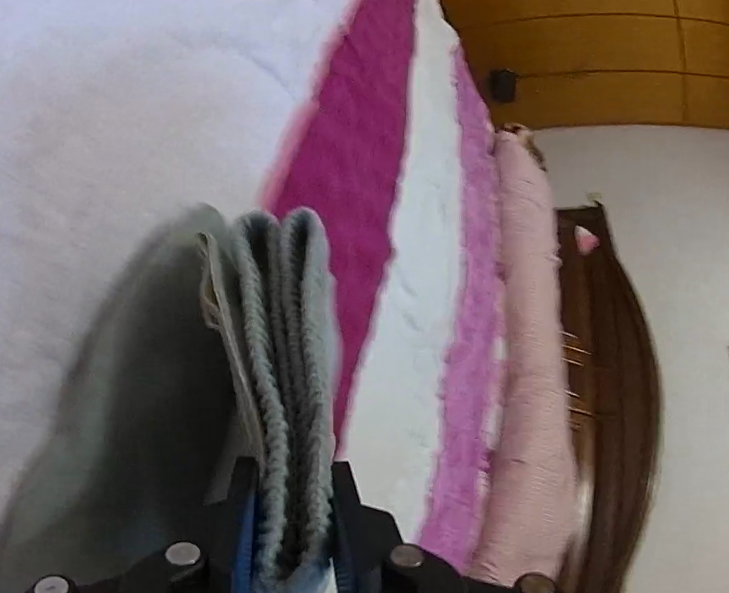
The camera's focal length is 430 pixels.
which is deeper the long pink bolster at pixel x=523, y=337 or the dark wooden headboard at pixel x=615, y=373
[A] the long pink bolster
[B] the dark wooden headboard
[B] the dark wooden headboard
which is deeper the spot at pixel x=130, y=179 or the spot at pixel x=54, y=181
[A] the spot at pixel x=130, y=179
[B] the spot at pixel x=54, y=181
[A] the spot at pixel x=130, y=179
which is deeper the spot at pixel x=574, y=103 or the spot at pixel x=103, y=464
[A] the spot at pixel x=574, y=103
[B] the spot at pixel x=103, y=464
[A] the spot at pixel x=574, y=103
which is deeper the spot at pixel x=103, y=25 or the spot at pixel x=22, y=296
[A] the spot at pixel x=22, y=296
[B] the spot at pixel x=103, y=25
[B] the spot at pixel x=103, y=25
